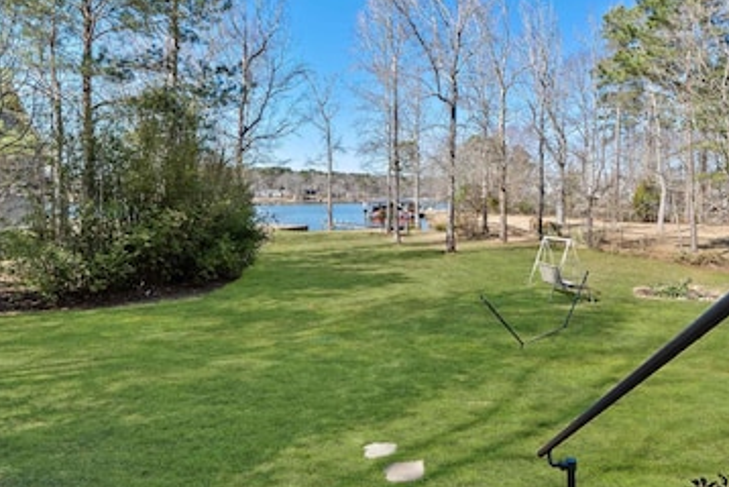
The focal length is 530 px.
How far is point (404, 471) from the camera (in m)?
2.941
